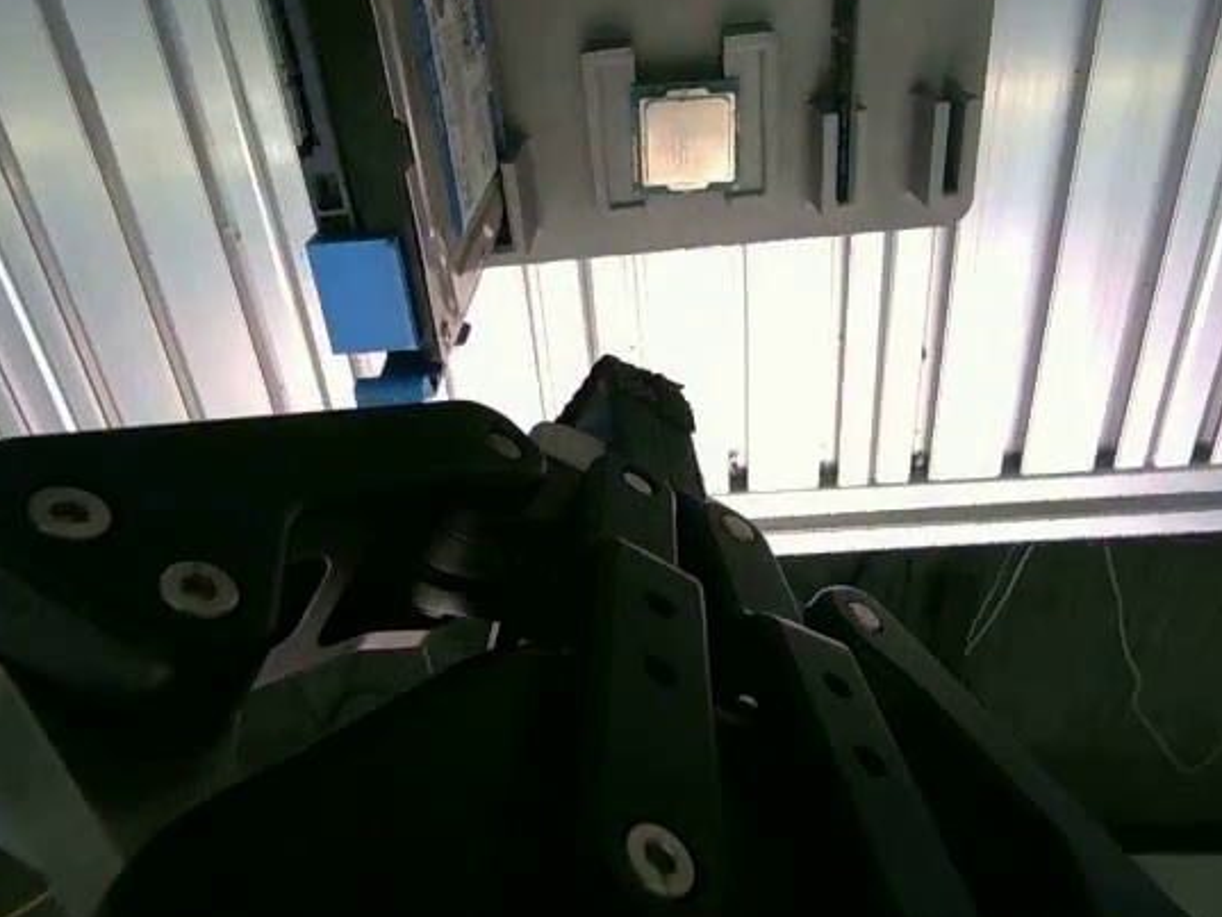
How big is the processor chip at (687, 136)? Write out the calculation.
Physical size ≈ 3.4 cm
Edges: (687, 87), (687, 189)
Size in pixels = 189 - 87 = 102 px
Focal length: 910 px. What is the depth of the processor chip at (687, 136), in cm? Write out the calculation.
Distance = focal length * physical size / size in pixels = 910 * 3.4 / 102 = 30.3 cm
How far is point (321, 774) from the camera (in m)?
0.07
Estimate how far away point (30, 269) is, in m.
0.37
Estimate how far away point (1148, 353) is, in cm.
36.6
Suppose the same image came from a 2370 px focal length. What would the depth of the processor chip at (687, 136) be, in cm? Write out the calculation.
Distance = focal length * physical size / size in pixels = 2370 * 3.4 / 102 = 79.0 cm
